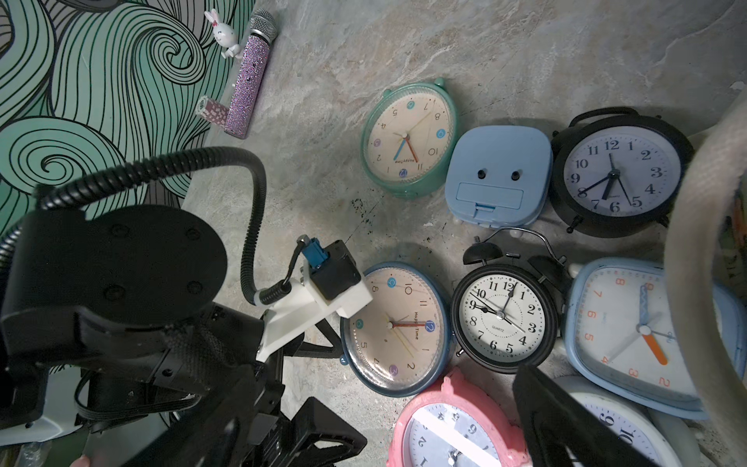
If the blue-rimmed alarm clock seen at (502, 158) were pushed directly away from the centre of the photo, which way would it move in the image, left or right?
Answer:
right
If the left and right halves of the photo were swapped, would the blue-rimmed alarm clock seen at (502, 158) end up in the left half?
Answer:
yes
